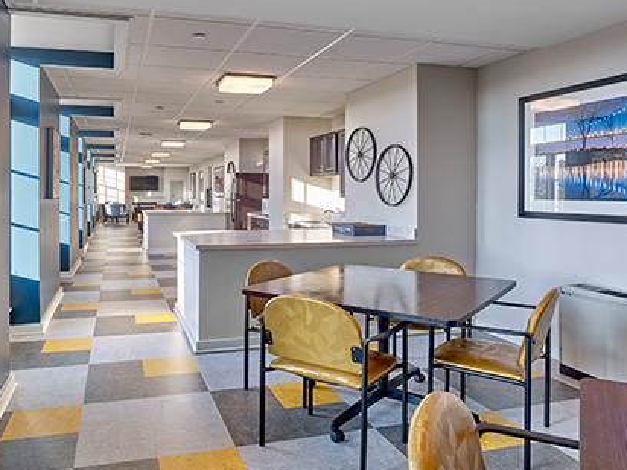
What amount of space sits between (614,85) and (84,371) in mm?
4142

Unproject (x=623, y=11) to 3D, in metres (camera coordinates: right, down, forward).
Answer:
(1.95, -1.41, 3.61)

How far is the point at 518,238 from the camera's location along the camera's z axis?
16.0 feet

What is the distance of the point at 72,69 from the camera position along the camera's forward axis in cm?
558

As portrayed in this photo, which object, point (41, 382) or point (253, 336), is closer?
point (41, 382)

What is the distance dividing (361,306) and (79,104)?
666 cm

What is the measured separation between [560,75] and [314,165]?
4548 millimetres

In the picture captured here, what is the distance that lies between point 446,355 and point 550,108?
2.48 meters

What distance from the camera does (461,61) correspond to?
200 inches

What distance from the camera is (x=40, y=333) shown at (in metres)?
5.21

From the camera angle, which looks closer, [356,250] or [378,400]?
[378,400]

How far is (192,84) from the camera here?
6171mm

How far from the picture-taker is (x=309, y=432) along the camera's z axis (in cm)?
304

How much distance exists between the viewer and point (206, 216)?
11.7 meters

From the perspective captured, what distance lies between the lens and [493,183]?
5161 millimetres

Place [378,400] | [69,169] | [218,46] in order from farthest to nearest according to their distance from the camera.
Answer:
[69,169] > [218,46] > [378,400]

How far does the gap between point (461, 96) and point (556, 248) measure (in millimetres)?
1717

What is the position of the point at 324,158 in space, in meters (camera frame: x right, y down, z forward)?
(0.17, -1.04, 8.07)

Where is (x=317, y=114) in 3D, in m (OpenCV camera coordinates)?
(0.07, -1.70, 8.35)

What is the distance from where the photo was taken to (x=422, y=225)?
524 cm

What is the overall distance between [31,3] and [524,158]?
3685 mm

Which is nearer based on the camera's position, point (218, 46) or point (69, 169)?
point (218, 46)

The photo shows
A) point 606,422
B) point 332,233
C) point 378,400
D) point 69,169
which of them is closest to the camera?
point 606,422
